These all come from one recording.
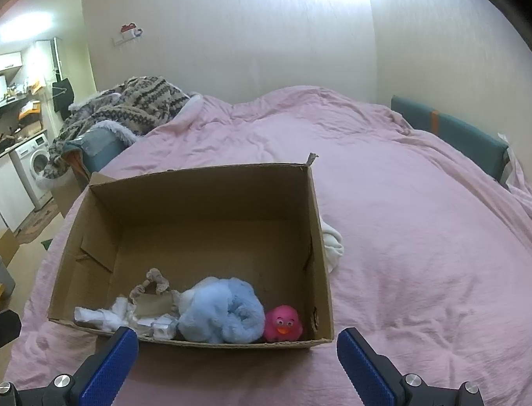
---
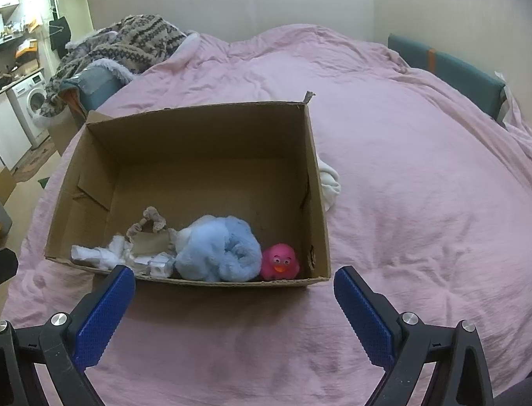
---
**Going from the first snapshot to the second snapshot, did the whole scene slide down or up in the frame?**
up

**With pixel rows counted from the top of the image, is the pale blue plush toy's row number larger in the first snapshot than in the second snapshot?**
yes

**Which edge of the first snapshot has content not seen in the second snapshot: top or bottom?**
top

